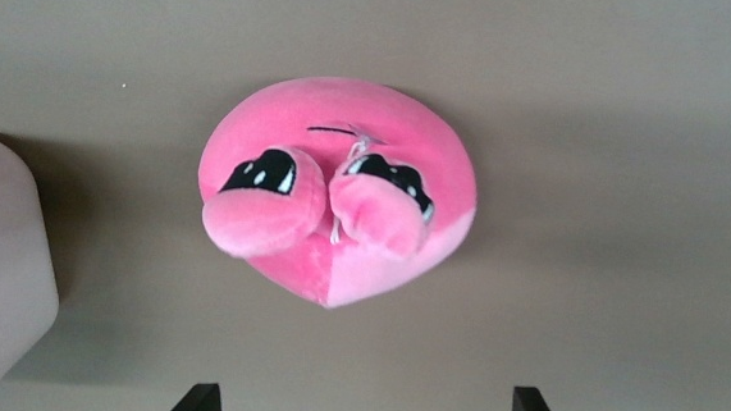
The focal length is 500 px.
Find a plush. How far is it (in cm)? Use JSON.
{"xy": [338, 185], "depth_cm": 23.6}
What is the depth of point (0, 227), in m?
0.367
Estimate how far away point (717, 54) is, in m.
0.372
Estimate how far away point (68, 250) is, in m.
0.445
